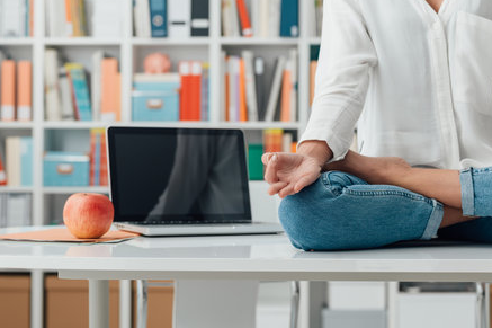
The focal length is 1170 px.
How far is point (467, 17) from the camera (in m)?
2.774
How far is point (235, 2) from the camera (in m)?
4.529
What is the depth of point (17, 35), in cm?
452.9
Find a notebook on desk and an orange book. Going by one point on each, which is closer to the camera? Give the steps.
Notebook on desk: pixel (181, 183), depth ≈ 279.3 cm
Orange book: pixel (68, 3), depth ≈ 452.7 cm
Depths: 279.3 < 452.7
Answer: notebook on desk
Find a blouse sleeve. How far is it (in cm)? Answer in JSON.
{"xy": [341, 63], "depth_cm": 275.3}
